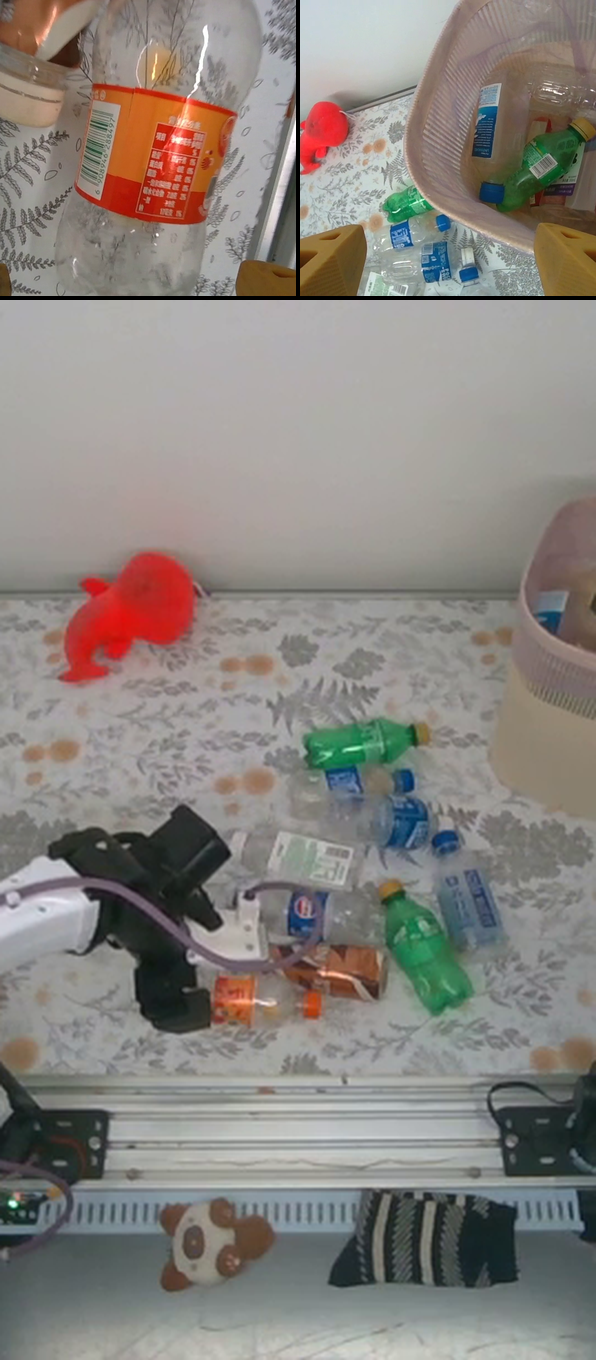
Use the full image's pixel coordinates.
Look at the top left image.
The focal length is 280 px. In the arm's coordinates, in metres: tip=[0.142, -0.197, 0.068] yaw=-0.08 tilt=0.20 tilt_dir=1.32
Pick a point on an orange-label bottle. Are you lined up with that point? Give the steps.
Orange-label bottle: at (142, 164)
Where the gripper would land: (119, 206)
Error right in the image ≈ 0.007 m
Error up in the image ≈ 0.036 m
Image right, in the arm's axes = (cos(yaw), sin(yaw)) = (cos(-0.08), sin(-0.08)) = (0.997, -0.080)
Image up, in the arm's axes = (-sin(yaw), cos(yaw)) = (0.080, 0.997)
Move = error right × image right + error up × image up = 0.007 × (0.997, -0.080) + 0.036 × (0.080, 0.997) = (0.010, 0.035) m
Target = tip + move = (0.142, -0.197) + (0.010, 0.035) = (0.152, -0.162) m
Distance to move = √(0.010² + 0.035²) = 0.036 m
Lined up (within 0.02 m)? 0.036 ≥ 0.02, so no
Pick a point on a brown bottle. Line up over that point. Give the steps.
Brown bottle: at (27, 86)
Where the gripper would land: (119, 206)
Error right in the image ≈ -0.035 m
Error up in the image ≈ 0.062 m
Image right, in the arm's axes = (cos(yaw), sin(yaw)) = (cos(-0.08), sin(-0.08)) = (0.997, -0.080)
Image up, in the arm's axes = (-sin(yaw), cos(yaw)) = (0.080, 0.997)
Move = error right × image right + error up × image up = -0.035 × (0.997, -0.080) + 0.062 × (0.080, 0.997) = (-0.030, 0.065) m
Target = tip + move = (0.142, -0.197) + (-0.030, 0.065) = (0.112, -0.132) m
Distance to move = √((-0.030)² + 0.065²) = 0.072 m
Already lined up (within 0.02 m)? 0.072 ≥ 0.02, so no
